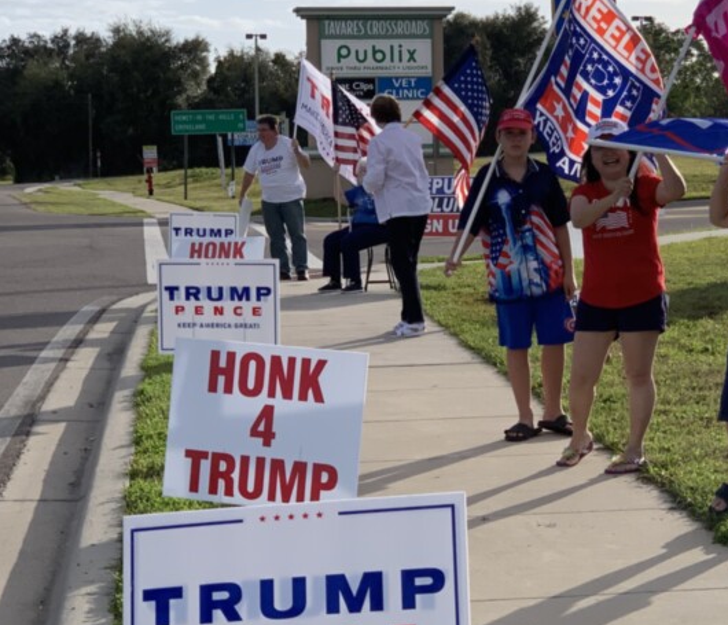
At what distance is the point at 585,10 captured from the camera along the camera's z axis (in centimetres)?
882

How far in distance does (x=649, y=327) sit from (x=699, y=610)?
2.27m

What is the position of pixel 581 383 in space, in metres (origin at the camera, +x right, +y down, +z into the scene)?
(1.07, 0.35, 7.83)

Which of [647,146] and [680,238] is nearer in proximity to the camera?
[647,146]

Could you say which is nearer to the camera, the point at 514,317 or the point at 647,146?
the point at 647,146

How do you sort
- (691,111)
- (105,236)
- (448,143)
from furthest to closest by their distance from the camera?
(691,111) → (105,236) → (448,143)

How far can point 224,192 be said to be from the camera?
53.7m

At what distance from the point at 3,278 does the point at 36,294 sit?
96.3 inches

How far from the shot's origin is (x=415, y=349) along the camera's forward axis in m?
12.3

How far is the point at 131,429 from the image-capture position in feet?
30.8

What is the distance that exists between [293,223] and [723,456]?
1011 cm

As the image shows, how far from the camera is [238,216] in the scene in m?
12.7

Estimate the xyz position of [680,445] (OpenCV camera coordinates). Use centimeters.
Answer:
(163, 69, 820)

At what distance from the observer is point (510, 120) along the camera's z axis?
820cm

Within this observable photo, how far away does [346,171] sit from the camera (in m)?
17.4

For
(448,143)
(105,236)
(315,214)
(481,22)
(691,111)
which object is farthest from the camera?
(481,22)

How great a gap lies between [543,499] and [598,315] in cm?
97

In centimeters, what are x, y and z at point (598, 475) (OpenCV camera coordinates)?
(114, 79, 772)

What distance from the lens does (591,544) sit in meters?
6.49

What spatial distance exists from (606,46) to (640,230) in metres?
1.58

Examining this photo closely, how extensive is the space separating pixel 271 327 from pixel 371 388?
54.9 inches

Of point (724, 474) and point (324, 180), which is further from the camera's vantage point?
point (324, 180)

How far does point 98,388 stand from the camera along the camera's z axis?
456 inches
